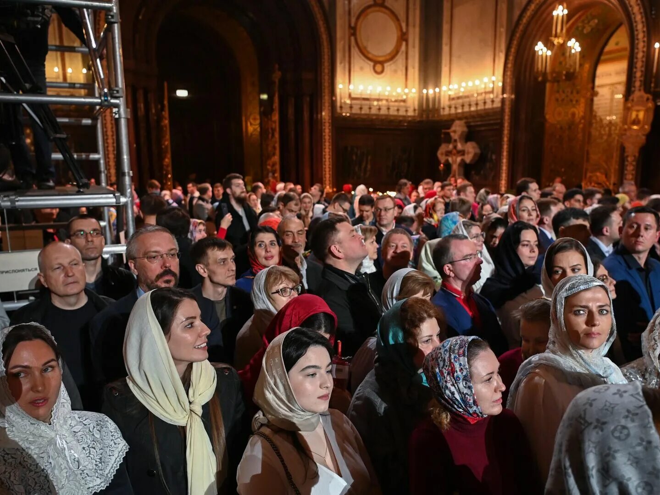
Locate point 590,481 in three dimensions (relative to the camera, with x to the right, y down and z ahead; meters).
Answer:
(0.63, 0.57, 1.22)

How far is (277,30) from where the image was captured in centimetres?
1715

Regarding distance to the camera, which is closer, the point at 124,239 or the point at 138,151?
the point at 124,239

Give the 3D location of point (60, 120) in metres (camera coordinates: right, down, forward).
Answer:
(-2.12, -1.00, 4.08)

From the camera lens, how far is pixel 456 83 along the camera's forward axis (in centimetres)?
1756

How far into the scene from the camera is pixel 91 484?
2.05 metres

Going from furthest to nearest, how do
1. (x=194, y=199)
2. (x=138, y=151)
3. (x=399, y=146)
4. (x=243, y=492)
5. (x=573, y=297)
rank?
(x=399, y=146) → (x=138, y=151) → (x=194, y=199) → (x=573, y=297) → (x=243, y=492)

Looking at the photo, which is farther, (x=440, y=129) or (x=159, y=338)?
(x=440, y=129)

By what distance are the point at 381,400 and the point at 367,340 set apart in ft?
2.37

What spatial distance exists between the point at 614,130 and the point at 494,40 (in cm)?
506

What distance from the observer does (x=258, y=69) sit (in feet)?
59.7

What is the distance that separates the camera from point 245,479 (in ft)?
6.42

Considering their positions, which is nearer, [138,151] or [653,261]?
[653,261]

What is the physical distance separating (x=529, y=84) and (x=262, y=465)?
15926 millimetres

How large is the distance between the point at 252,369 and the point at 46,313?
4.37 feet

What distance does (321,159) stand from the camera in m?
17.2

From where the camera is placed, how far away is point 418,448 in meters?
1.98

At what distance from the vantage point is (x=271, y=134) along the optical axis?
17.8 meters

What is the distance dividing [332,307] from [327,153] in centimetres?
1412

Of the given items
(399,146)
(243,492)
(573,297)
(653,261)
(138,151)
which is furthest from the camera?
(399,146)

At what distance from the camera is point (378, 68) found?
17.7 metres

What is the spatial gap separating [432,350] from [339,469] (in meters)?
0.64

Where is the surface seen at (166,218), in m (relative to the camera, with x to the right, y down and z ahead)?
(-1.66, -0.30, 5.24)
